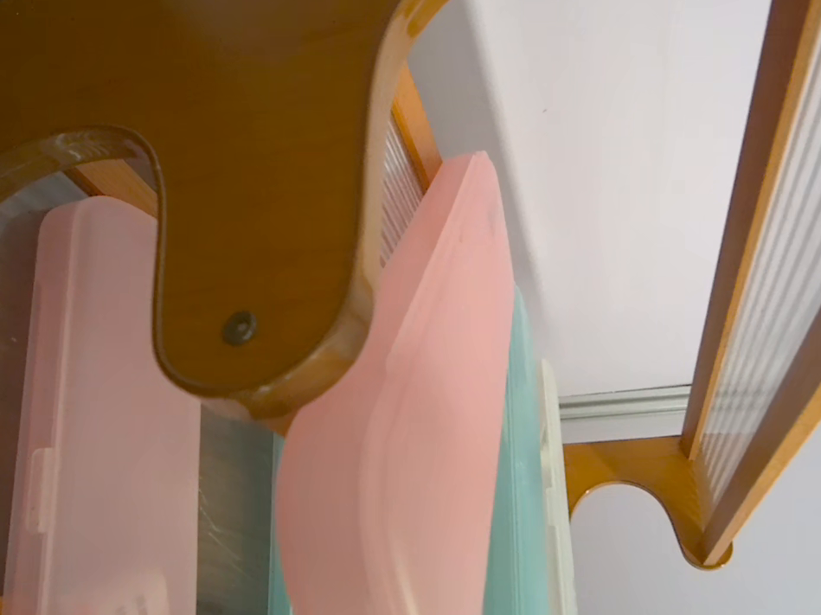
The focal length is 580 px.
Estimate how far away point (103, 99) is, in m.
0.15
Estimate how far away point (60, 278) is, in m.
0.21
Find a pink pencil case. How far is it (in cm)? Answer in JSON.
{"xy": [104, 538], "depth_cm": 21.0}
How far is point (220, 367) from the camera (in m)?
0.10
